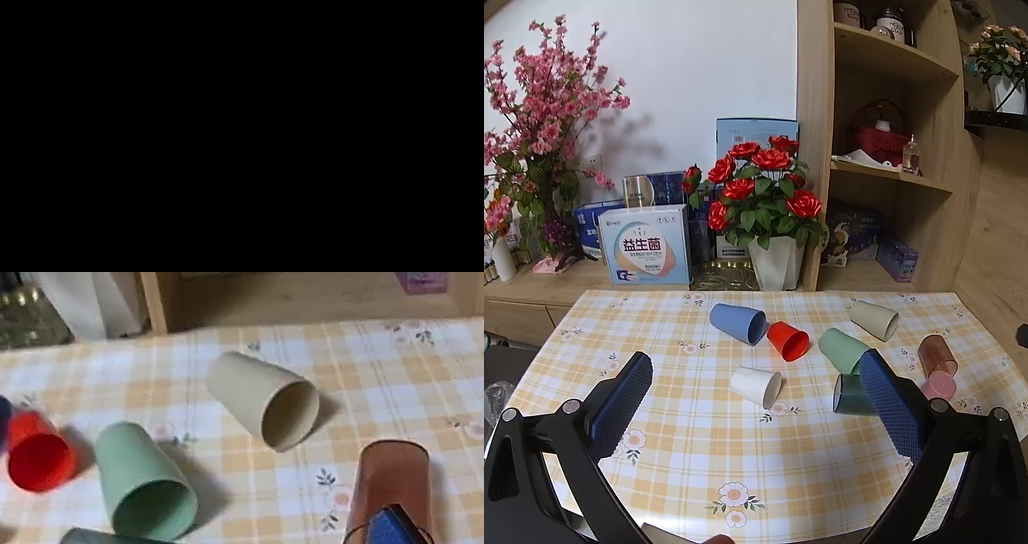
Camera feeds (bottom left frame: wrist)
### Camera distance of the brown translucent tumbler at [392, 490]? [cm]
About 36.0 cm from the camera.

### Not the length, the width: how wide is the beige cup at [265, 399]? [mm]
66 mm

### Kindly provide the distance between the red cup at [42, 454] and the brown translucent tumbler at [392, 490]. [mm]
Just about 321 mm.

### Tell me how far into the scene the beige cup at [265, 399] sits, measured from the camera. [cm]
Roughly 46.5 cm.

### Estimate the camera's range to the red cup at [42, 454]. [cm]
Close to 51.3 cm.

